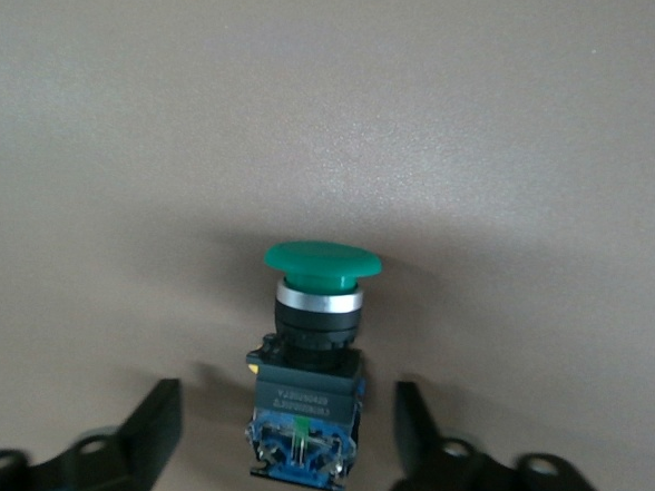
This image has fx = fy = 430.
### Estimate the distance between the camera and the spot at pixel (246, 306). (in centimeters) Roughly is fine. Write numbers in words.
seventeen centimetres

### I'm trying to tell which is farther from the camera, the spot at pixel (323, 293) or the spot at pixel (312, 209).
the spot at pixel (312, 209)

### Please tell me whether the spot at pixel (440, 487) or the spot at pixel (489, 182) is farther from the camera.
the spot at pixel (489, 182)

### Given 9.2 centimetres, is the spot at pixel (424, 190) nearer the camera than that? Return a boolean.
false

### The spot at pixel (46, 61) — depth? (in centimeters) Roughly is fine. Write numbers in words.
eighteen centimetres

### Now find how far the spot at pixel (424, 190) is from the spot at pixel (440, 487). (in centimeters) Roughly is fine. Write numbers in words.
ten centimetres

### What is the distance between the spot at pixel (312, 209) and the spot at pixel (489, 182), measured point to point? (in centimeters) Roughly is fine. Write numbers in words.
seven centimetres

